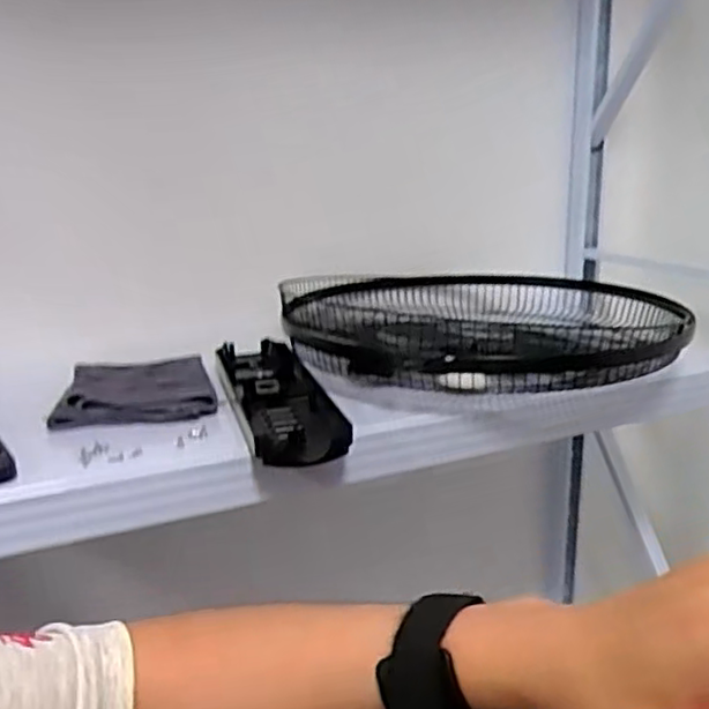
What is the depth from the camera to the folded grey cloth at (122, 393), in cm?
82.2
